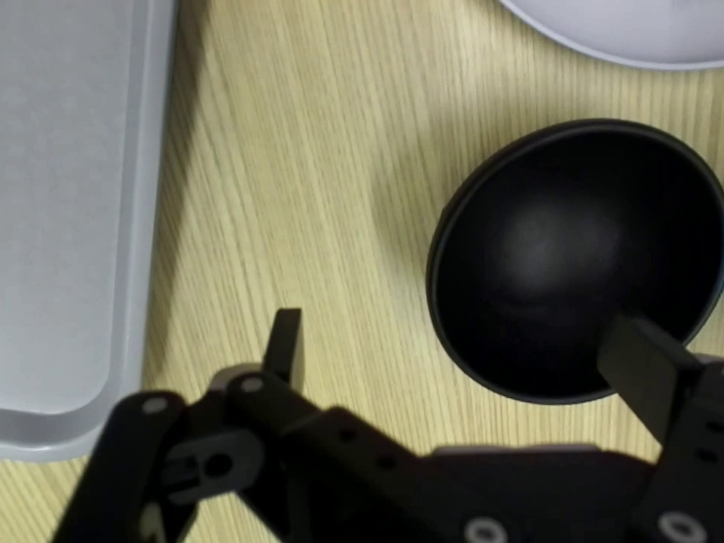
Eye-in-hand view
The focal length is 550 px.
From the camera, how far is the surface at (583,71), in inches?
9.9 in.
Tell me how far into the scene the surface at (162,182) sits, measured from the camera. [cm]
25.6 cm.
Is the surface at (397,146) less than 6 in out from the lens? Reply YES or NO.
NO.
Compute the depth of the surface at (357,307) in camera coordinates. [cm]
29.0 cm.
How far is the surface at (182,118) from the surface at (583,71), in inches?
7.2 in.
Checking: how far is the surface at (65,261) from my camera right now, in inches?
10.4 in.
